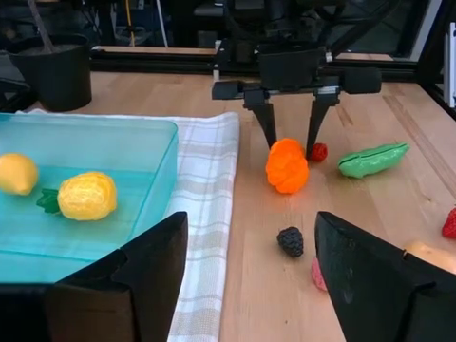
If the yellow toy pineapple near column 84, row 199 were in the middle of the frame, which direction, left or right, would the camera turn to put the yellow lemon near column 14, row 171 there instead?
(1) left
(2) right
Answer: 1
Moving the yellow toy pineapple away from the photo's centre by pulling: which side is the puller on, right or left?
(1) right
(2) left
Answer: 2
